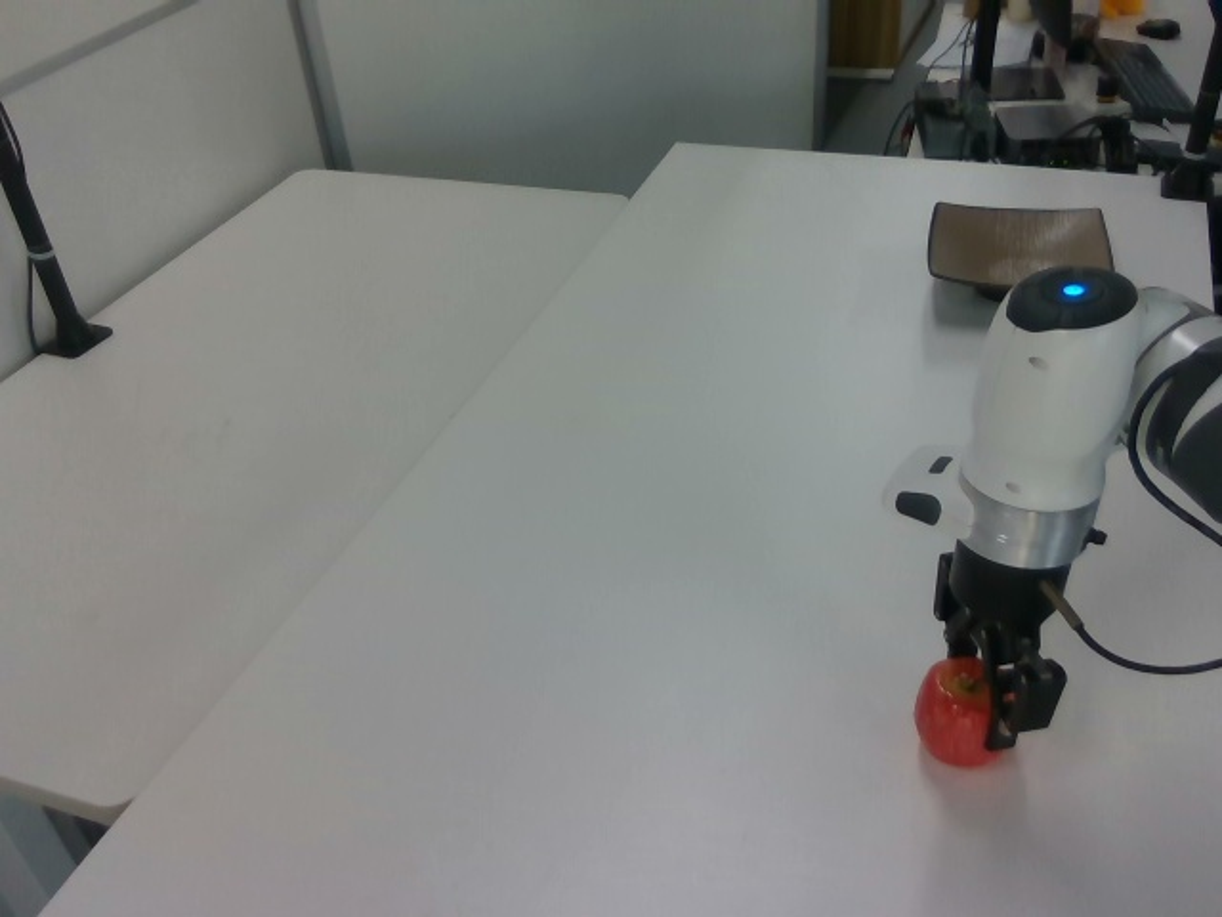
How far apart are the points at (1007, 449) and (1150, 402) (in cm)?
8.8
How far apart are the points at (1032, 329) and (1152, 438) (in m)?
0.110
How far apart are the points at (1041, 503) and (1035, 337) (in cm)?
11.0
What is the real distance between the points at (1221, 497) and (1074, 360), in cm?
11.6
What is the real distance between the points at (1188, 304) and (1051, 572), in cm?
18.7
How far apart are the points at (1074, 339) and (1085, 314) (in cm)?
1.7
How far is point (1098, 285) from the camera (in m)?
0.672
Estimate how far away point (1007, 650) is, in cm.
79.4
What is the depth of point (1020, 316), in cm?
67.3
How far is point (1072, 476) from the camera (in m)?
0.702
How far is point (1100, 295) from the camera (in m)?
0.665
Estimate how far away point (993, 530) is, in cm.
73.6
